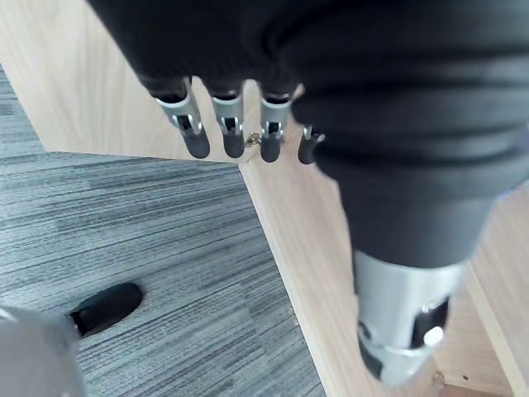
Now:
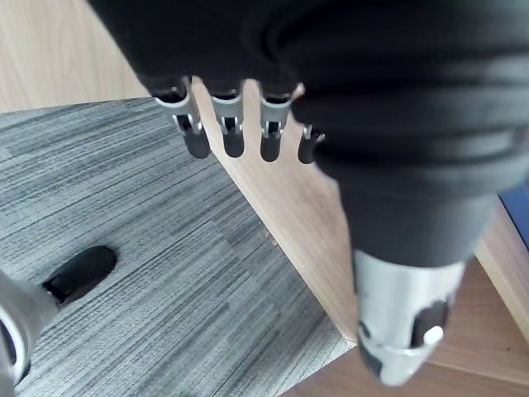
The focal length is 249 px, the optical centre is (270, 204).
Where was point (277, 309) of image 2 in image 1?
out of view
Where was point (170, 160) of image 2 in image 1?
[219, 217]
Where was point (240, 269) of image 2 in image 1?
[255, 343]
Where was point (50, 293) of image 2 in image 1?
[76, 326]
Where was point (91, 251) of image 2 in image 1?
[121, 287]
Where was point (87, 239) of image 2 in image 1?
[124, 277]
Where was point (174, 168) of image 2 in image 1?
[220, 225]
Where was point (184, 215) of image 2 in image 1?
[216, 273]
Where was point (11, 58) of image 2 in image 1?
[121, 120]
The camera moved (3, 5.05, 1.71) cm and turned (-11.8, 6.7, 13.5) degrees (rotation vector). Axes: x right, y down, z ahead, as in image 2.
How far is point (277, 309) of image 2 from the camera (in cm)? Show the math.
Match in image 1: out of view, so can't triangulate
Depth by eye ≈ 65.1 cm
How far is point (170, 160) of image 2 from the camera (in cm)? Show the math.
Match in image 1: (219, 217)
Lens distortion: small
Without the rotation = (219, 217) rotated by (11.8, -6.7, -13.5) degrees = (186, 181)
Parallax in y = 181 - 160 = 21 px
Pixels from centre = 181 - 204 = -23 px
Depth = (focal length × move down - pixels from centre × move ahead) / parallax = (249 × 5.05 - (-23) × 1.71) / 21 = (1257.45 - (-39.33)) / 21 = 1296.78 / 21 = 61.8 cm
